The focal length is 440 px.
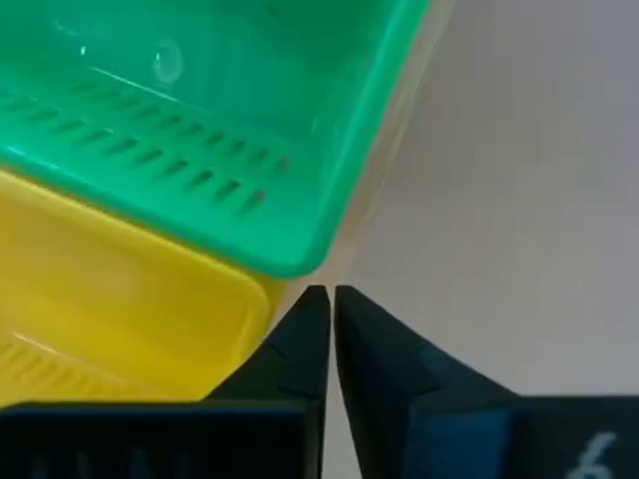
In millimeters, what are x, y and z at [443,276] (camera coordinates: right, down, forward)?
(55, 17, 201)

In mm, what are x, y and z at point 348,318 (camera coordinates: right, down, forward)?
(6, 16, 88)

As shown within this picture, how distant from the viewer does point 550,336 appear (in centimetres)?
20.1

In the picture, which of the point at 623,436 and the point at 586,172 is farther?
the point at 586,172

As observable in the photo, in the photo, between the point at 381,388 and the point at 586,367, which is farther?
the point at 586,367

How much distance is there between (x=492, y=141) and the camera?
6.94 inches

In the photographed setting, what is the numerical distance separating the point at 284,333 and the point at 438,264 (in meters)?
0.135

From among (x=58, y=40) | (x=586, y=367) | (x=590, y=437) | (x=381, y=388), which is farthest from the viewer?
(x=586, y=367)

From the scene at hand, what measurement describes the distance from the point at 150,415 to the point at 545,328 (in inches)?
8.04

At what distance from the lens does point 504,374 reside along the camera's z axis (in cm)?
21.0

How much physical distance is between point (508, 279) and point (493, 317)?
0.020m

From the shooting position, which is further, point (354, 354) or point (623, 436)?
point (354, 354)

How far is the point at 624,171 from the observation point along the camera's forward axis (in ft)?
0.566

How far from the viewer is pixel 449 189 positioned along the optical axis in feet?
0.610

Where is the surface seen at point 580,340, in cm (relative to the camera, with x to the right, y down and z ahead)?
(11.6, 4.5, 19.9)

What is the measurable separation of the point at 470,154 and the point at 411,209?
3.2 centimetres

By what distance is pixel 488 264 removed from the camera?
19.5cm

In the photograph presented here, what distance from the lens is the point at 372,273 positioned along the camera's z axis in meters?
0.203

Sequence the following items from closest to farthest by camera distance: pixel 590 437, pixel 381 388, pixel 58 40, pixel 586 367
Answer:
pixel 590 437, pixel 381 388, pixel 58 40, pixel 586 367

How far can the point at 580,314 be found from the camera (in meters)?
0.196

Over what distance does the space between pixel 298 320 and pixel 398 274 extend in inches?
4.95

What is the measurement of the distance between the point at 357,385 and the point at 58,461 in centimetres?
5.9

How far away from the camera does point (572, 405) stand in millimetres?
37
